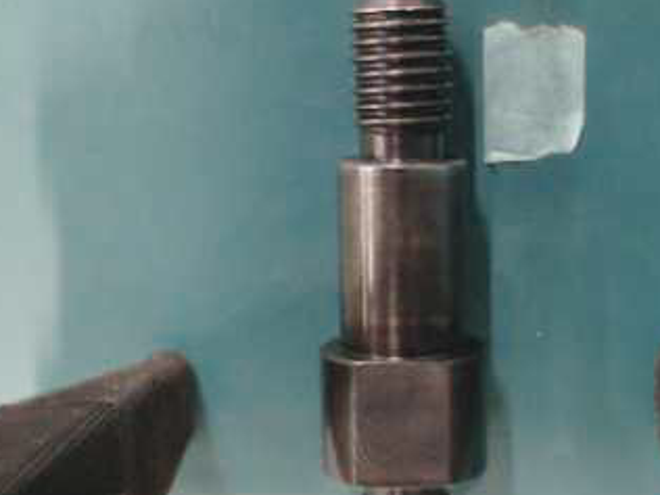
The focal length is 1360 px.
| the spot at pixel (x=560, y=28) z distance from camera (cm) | 14.9 |
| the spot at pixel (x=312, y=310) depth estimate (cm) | 15.8 |
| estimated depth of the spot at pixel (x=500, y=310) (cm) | 15.6 |
